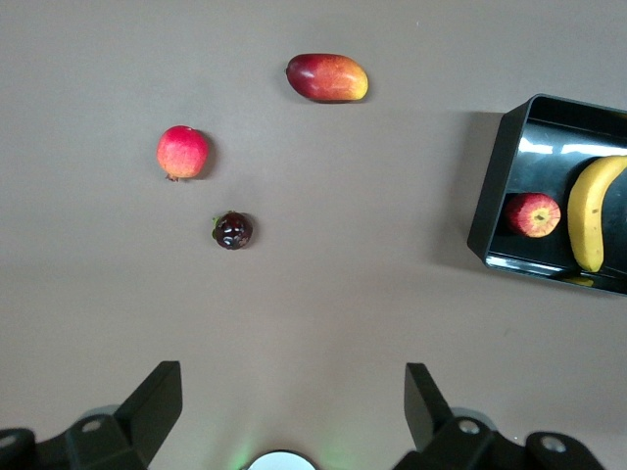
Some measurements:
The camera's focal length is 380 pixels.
The range from the camera to the point at column 233, row 292 is 67 cm.
The point at column 111, row 417 and the point at column 504, row 386 are 73 cm apart.
The range from the camera to the point at column 122, row 379 is 71 cm.
The point at column 464, row 305 lies at roughly 65 cm from the camera.
Of the two, the point at column 414, row 310 and the point at column 111, row 417, the one nearest the camera is the point at column 111, row 417.
